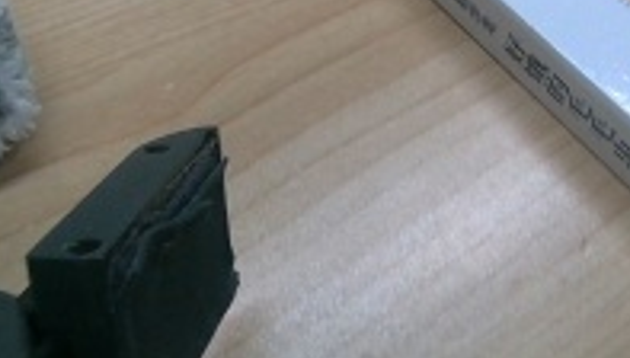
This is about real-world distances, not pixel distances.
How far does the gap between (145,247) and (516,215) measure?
83mm

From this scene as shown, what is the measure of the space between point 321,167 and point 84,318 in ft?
0.246

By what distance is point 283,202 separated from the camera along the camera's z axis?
0.139 metres

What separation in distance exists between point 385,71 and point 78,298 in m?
0.098

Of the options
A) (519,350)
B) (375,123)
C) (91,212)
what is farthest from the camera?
(375,123)

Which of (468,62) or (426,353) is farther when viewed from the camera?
(468,62)

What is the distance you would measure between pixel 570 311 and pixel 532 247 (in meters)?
0.015

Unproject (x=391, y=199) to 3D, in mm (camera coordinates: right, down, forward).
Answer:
(16, 4, 139)

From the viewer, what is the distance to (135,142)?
0.146 metres

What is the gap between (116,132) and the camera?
0.482ft

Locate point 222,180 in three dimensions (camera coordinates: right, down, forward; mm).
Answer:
(-13, 0, 101)

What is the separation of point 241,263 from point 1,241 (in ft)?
0.142

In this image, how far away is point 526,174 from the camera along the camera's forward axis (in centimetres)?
14.2

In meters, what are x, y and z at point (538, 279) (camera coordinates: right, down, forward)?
(0.043, 0.020, 0.130)

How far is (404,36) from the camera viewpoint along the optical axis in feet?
0.528

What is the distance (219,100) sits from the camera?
15.1 centimetres

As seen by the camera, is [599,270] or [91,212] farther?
[599,270]

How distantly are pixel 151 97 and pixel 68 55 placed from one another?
0.069 feet

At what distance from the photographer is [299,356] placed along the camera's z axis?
123mm

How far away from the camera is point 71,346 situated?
0.075 m

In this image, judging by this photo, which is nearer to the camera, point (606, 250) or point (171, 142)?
point (171, 142)

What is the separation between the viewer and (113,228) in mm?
77

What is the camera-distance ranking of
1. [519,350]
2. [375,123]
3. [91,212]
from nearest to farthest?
1. [91,212]
2. [519,350]
3. [375,123]
